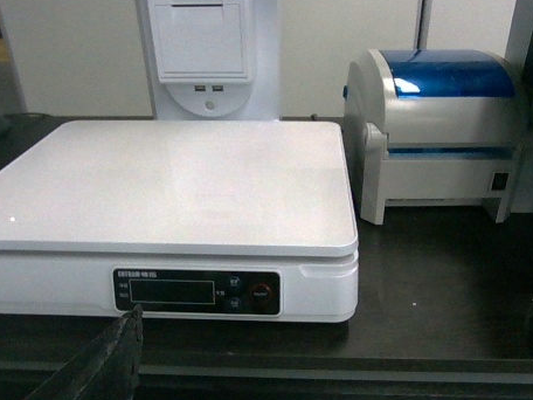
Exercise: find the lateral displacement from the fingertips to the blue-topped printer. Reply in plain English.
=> About 0.134m right.
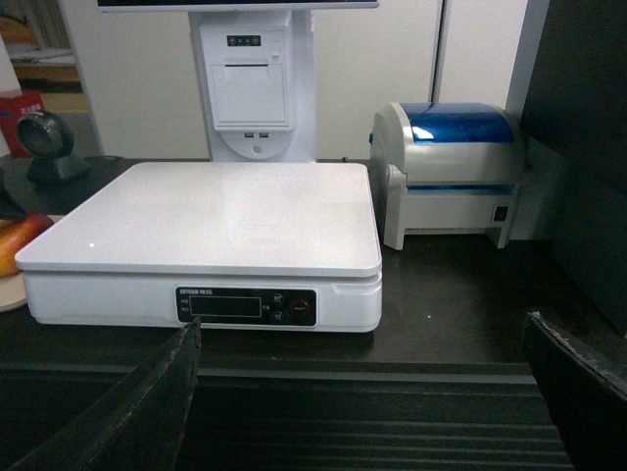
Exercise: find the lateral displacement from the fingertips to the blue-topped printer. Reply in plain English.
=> About 0.136m right.
